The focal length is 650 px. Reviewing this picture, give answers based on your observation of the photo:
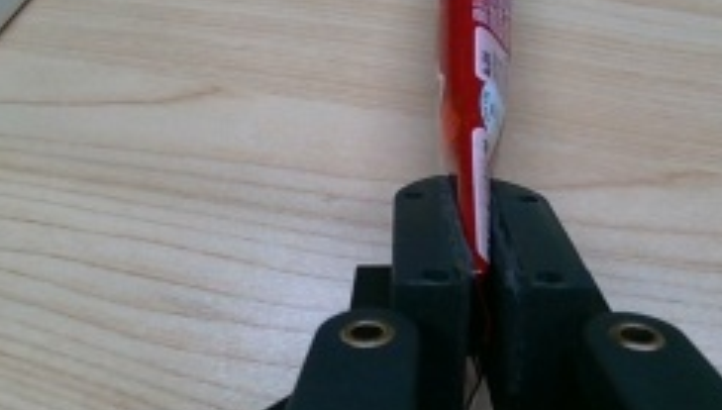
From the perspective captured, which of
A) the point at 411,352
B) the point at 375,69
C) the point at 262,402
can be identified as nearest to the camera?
the point at 411,352

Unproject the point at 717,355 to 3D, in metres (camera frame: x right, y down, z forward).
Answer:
(0.064, 0.027, 0.111)

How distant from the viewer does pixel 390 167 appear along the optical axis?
140 millimetres

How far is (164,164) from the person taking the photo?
0.474ft

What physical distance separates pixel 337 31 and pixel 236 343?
8.6 centimetres

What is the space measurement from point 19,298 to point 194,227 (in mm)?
35

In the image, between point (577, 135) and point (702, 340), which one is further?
point (577, 135)

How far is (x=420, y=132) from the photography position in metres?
0.145

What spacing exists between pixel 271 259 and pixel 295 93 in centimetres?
4.5

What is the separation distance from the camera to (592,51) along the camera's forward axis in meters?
0.157

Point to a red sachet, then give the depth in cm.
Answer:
(473, 22), 11.3 cm

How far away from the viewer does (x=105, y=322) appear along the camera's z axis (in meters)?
0.123

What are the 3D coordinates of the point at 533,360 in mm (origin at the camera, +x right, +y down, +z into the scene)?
(21, 19, 78)

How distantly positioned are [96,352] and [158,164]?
0.043m

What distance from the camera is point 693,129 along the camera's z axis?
0.141 m

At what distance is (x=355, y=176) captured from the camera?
0.457 feet

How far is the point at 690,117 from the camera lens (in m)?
0.143

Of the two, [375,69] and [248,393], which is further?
[375,69]
